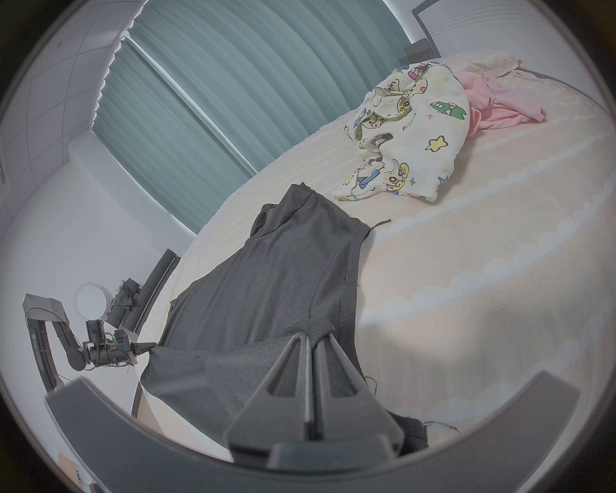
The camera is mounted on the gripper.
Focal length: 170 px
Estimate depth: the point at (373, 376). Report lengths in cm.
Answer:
9.0 cm.
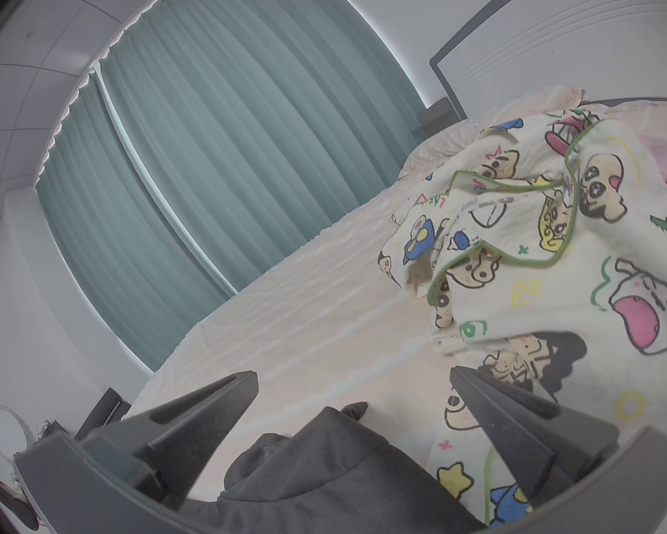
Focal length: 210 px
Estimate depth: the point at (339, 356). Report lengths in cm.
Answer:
22.5 cm.
